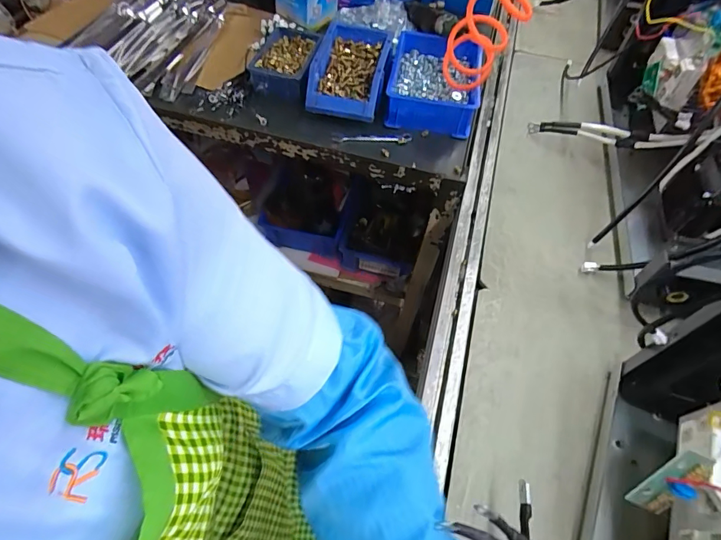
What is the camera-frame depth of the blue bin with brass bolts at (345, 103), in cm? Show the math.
Edges: (357, 26), (336, 117)
Real size across the view: about 16.2 cm
Size in the image = sqrt((357 - 336)^2 + (117 - 26)^2) = 93 px
Focal length: about 420 px
Depth = focal length * real size / size in the image = 420 * 16.2 / 93 = 73.2 cm
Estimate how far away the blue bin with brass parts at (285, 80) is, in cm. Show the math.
Edges: (291, 29), (272, 95)
Real size across the view: about 12.3 cm
Size in the image = sqrt((291 - 272)^2 + (95 - 29)^2) = 69 px
Depth = focal length * real size / size in the image = 420 * 12.3 / 69 = 74.9 cm
